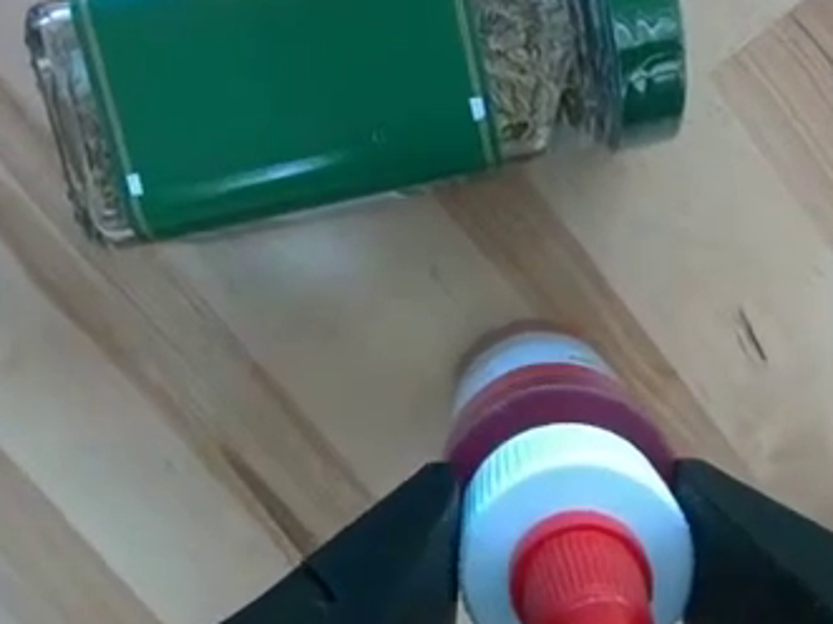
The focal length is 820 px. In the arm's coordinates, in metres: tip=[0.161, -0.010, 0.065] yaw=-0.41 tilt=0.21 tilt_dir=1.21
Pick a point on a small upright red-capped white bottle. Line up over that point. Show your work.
Small upright red-capped white bottle: pixel (559, 522)
Going straight down, the gripper lands at: (580, 508)
Offset right in the image ≈ -0.003 m
Offset up in the image ≈ 0.005 m
Image right, in the arm's axes = (cos(yaw), sin(yaw)) = (cos(-0.41), sin(-0.41)) = (0.917, -0.399)
Image up, in the arm's axes = (-sin(yaw), cos(yaw)) = (0.399, 0.917)
Move = offset right × image right + offset up × image up = -0.003 × (0.917, -0.399) + 0.005 × (0.399, 0.917) = (-0.001, 0.006) m
New position = tip + move = (0.161, -0.010) + (-0.001, 0.006) = (0.160, -0.004) m
Length of the move = √((-0.001)² + 0.006²) = 0.006 m
Lined up before the move (within 0.02 m)? 0.006 < 0.02, so yes
